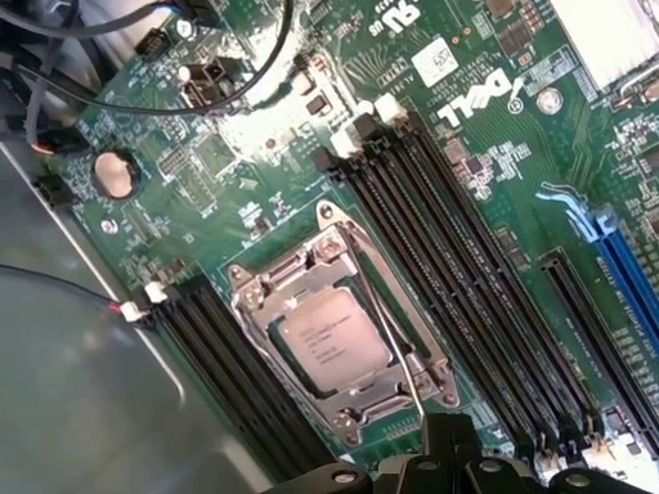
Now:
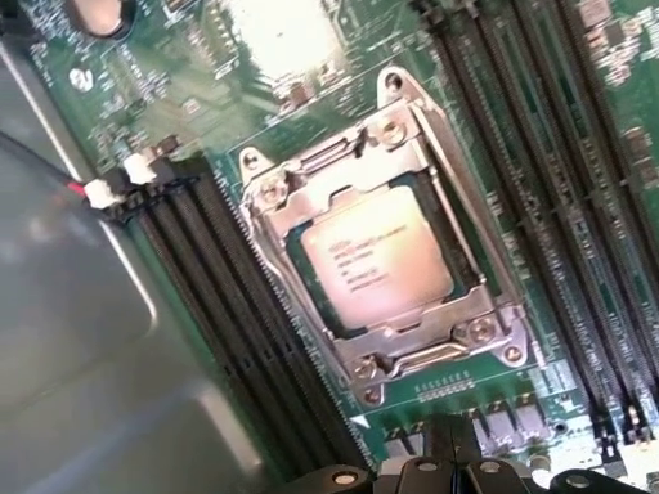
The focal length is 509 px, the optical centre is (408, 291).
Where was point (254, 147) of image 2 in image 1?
[237, 263]
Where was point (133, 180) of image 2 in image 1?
[152, 300]
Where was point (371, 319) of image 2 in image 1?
[338, 383]
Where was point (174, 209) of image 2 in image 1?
[185, 313]
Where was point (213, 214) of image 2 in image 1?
[214, 314]
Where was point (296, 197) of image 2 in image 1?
[270, 300]
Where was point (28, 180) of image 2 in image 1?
[80, 308]
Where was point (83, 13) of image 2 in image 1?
[105, 184]
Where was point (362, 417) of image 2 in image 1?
[347, 455]
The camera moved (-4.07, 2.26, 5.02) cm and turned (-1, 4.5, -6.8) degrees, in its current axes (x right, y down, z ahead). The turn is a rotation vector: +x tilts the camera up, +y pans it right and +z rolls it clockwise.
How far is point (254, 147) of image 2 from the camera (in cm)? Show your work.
Match in image 1: (237, 263)
Lens distortion: small
Without the rotation = (237, 263) rotated by (1, -4.5, 6.8) degrees = (196, 230)
Parallax in y = 230 - 147 = 83 px
Pixels from centre = 230 - 291 = -61 px
Depth = (focal length × move down - pixels from centre × move ahead) / parallax = (509 × 2.26 - (-61) × 5.02) / 83 = (1150.34 - (-306.22)) / 83 = 1456.56 / 83 = 17.5 cm
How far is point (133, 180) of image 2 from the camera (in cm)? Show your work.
Match in image 1: (152, 300)
Lens distortion: small
Without the rotation = (152, 300) rotated by (1, -4.5, 6.8) degrees = (101, 257)
Parallax in y = 257 - 180 = 77 px
Pixels from centre = 257 - 291 = -34 px
Depth = (focal length × move down - pixels from centre × move ahead) / parallax = (509 × 2.26 - (-34) × 5.02) / 77 = (1150.34 - (-170.68)) / 77 = 1321.02 / 77 = 17.2 cm
